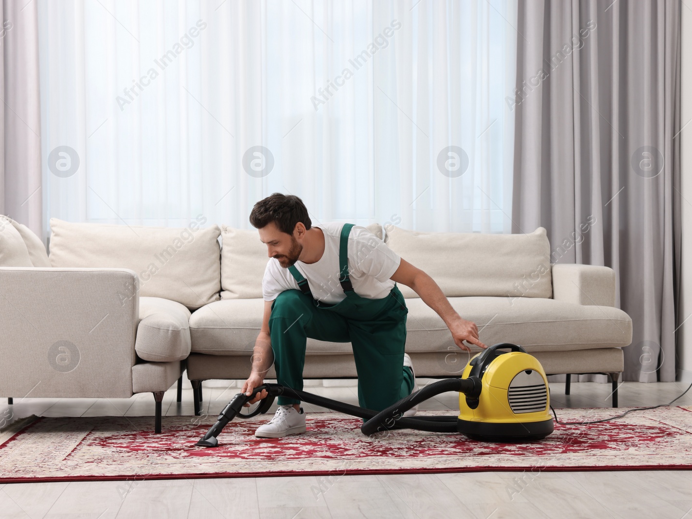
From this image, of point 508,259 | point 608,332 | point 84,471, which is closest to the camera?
point 84,471

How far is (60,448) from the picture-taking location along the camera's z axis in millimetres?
1856

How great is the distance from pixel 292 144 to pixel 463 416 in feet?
6.45

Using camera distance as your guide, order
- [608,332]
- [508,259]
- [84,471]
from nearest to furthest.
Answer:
[84,471]
[608,332]
[508,259]

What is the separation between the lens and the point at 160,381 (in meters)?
2.06

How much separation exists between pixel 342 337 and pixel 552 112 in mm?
2027

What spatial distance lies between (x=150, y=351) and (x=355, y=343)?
64 centimetres

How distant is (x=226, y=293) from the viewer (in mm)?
2878

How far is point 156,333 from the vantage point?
2060 millimetres

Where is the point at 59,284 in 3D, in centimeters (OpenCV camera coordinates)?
(-88, 8, 201)

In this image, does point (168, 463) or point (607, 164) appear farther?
point (607, 164)

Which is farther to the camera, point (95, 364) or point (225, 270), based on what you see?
point (225, 270)

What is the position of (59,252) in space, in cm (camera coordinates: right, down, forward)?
(-125, -3, 285)

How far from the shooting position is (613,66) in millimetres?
3441

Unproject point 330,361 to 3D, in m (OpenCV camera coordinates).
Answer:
(-0.06, 0.38, 2.44)

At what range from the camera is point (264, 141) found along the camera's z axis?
134 inches

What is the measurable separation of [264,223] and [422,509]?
2.83 feet

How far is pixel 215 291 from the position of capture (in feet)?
9.48

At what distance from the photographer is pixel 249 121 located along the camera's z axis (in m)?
3.38

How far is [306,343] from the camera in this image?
6.88 ft

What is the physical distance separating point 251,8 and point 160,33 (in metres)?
0.48

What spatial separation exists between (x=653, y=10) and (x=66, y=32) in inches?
120

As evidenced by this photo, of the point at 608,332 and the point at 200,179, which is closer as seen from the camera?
the point at 608,332
